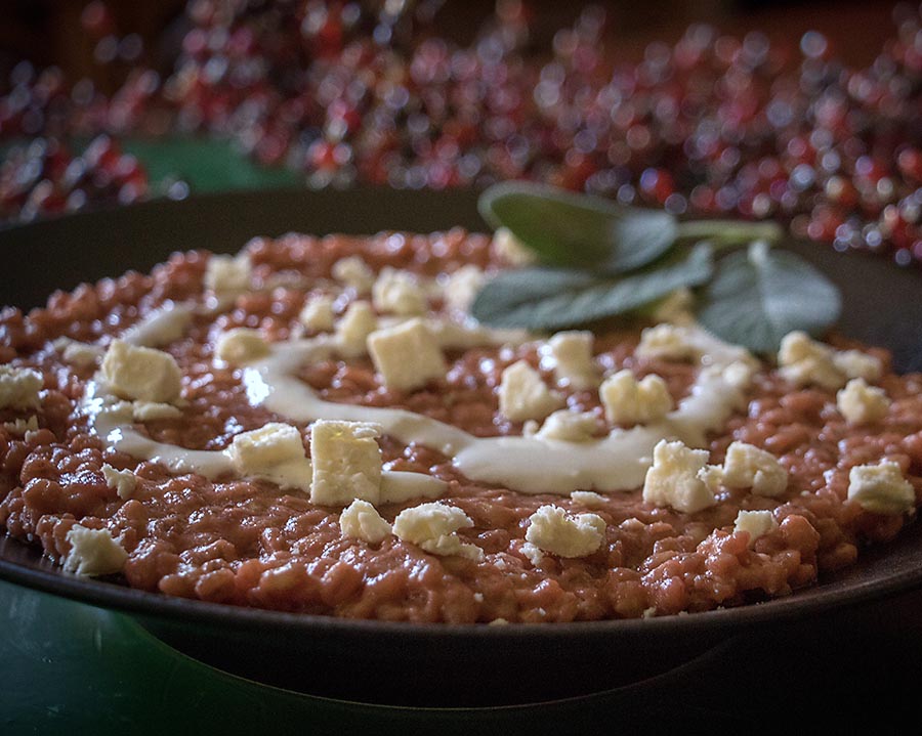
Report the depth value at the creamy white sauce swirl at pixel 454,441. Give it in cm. About 43.6 centimetres.
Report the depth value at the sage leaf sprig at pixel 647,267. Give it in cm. About 53.4 centimetres.
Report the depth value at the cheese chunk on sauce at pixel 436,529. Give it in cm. About 38.4 centimetres.
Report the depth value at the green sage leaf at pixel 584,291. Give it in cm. About 52.5 centimetres.
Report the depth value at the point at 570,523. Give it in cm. About 39.0 centimetres.
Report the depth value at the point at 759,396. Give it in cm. About 47.1 centimetres.
